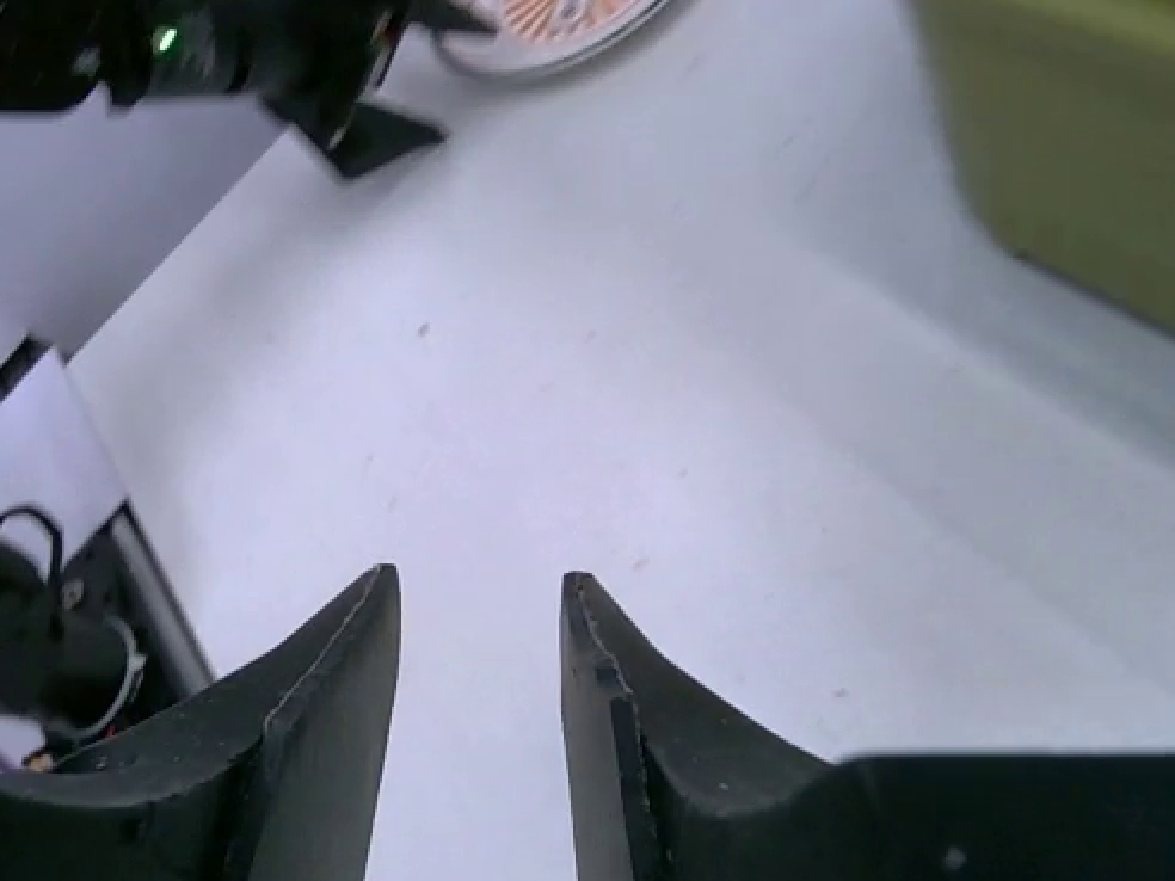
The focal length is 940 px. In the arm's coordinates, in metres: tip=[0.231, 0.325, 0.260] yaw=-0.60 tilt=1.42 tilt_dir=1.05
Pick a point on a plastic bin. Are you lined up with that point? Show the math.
Plastic bin: at (1102, 46)
Where the gripper would land if it went straight down: (806, 832)
Gap right in the image ≈ 0.128 m
Gap up in the image ≈ 0.142 m
Image right, in the arm's axes = (cos(yaw), sin(yaw)) = (cos(-0.60), sin(-0.60)) = (0.825, -0.565)
Image up, in the arm's axes = (-sin(yaw), cos(yaw)) = (0.565, 0.825)
Move = gap right × image right + gap up × image up = 0.128 × (0.825, -0.565) + 0.142 × (0.565, 0.825) = (0.186, 0.045) m
New position = tip + move = (0.231, 0.325) + (0.186, 0.045) = (0.417, 0.370) m
Distance to move = √(0.186² + 0.045²) = 0.191 m
Lined up (within 0.02 m)? 0.191 ≥ 0.02, so no
